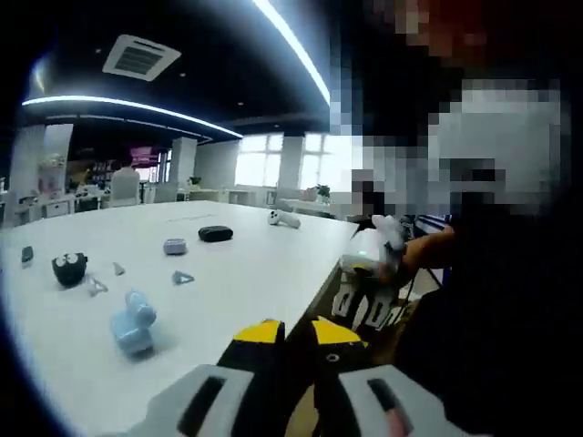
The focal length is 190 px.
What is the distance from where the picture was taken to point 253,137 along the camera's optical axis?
205.66 inches

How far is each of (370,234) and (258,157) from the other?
563.5 cm

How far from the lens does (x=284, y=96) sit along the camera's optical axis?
9.787 feet

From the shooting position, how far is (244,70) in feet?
6.901

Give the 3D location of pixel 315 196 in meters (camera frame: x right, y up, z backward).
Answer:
(0.322, 0.548, -2.968)

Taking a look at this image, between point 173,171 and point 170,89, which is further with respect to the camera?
point 173,171

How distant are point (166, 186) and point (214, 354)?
328.2 centimetres

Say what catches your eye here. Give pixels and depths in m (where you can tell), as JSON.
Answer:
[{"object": "grey case", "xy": [175, 246], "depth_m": 0.315}, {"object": "white table", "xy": [237, 273], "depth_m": 0.293}, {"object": "white controller", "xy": [284, 218], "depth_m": 0.713}, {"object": "black case", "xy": [216, 234], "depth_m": 0.437}, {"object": "light blue earbud case", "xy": [133, 324]}]

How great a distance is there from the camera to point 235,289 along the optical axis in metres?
0.246

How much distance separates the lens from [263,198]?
203.82 inches

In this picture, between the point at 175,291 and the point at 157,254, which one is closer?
the point at 175,291

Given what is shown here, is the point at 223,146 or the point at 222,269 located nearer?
the point at 222,269

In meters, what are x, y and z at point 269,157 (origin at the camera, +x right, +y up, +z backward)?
(-0.749, 2.108, -5.213)

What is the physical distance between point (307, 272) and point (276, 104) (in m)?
4.076

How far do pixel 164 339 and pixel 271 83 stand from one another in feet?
11.678

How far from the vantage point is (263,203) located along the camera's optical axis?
519.4 cm

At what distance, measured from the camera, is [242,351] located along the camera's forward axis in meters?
0.071

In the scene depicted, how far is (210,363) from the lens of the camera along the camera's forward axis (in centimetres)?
11.8
